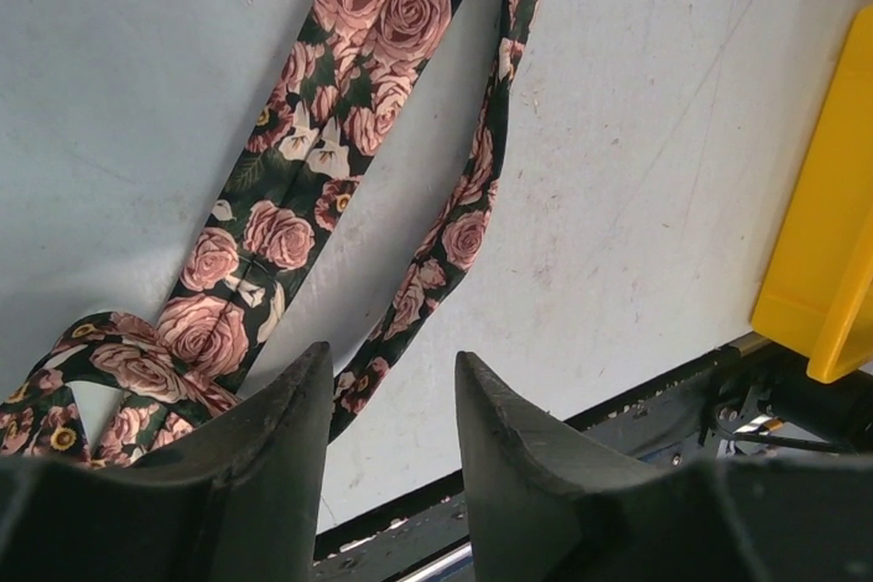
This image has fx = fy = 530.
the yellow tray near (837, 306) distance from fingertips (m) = 0.343
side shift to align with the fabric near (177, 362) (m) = left 0.061
